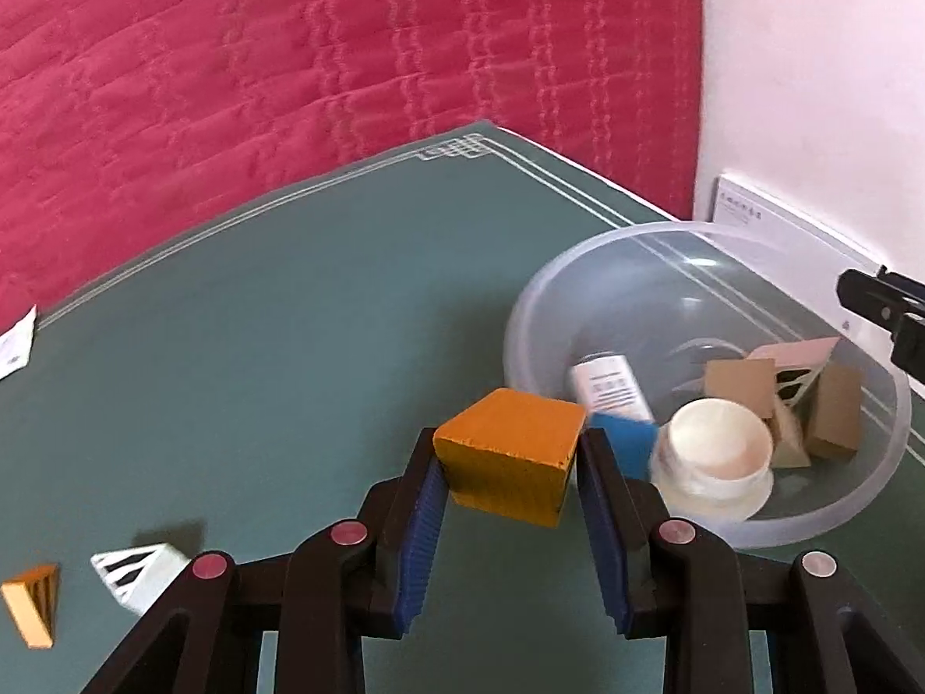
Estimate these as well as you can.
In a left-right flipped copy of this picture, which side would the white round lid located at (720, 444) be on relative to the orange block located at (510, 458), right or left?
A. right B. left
B. left

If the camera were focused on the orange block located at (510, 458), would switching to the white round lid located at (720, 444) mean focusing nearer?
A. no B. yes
A. no

